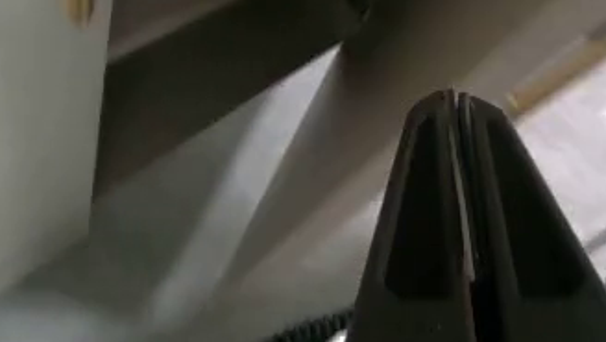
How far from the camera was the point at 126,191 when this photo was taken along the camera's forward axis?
0.743m

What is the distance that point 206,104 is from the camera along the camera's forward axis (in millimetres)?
747

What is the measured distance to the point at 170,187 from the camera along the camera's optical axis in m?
0.762

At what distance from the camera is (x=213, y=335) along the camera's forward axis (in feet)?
2.416

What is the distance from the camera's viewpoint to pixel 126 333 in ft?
2.299

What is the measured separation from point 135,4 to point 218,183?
376 millimetres

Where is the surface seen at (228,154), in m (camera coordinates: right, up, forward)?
(-0.091, 0.023, 0.803)

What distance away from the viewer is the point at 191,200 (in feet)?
2.526

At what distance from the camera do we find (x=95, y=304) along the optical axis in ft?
2.286

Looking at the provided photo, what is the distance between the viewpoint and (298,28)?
2.696ft

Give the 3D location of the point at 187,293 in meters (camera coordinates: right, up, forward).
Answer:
(-0.128, -0.140, 0.739)

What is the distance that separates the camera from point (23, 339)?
2.173 feet

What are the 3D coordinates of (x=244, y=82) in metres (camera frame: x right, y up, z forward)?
(-0.068, 0.112, 0.772)
